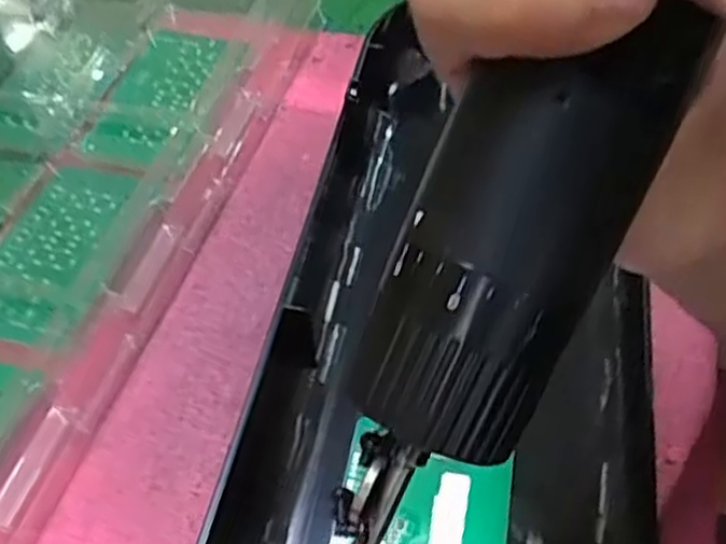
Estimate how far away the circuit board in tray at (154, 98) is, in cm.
44.5
